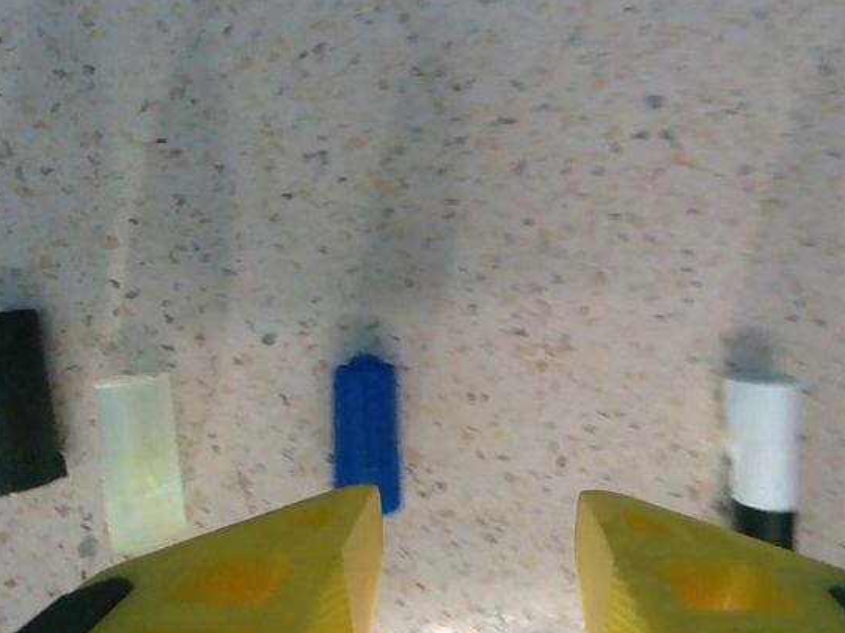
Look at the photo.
Should a gripper that must stay clear of the pale yellow cap located at x=137, y=459 avoid moving right from the blue cap located at x=366, y=428, as seen by the camera?
=> no
In the image, which direction should the black cap located at x=7, y=401 be nudged to increase its distance from the blue cap located at x=366, y=428, left or right?
=> left
A vertical line sweeps across the photo from right to left. Which does it reach last, the pale yellow cap located at x=137, y=459 or the black cap located at x=7, y=401?
=> the black cap
